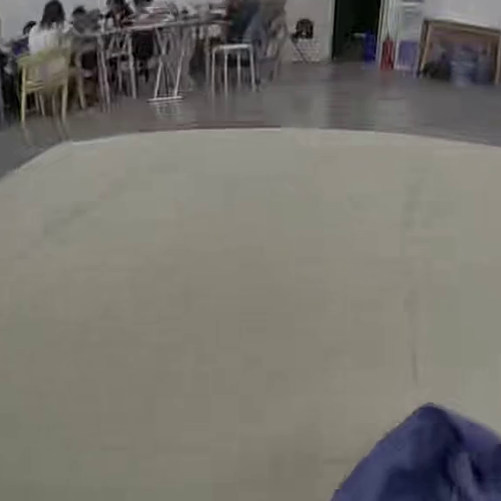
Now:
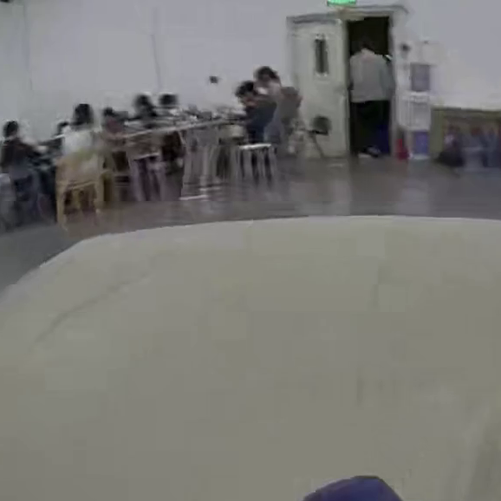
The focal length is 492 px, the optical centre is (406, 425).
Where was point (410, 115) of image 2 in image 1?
[399, 25]
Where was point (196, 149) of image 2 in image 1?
[170, 48]
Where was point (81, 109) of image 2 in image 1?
[51, 7]
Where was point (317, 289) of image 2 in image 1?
[332, 225]
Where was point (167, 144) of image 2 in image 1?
[140, 43]
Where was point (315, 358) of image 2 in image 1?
[343, 316]
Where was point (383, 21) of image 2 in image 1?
out of view
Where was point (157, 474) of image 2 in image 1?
[175, 470]
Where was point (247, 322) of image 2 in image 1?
[256, 262]
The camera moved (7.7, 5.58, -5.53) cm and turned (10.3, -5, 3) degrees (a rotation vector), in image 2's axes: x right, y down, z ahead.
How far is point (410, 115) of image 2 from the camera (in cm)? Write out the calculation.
Match in image 1: (399, 25)
Lens distortion: too large to triangulate
Depth by eye ≈ 576.6 cm
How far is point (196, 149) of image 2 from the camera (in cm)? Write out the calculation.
Match in image 1: (170, 48)
Lens distortion: too large to triangulate
Depth by eye ≈ 433.6 cm
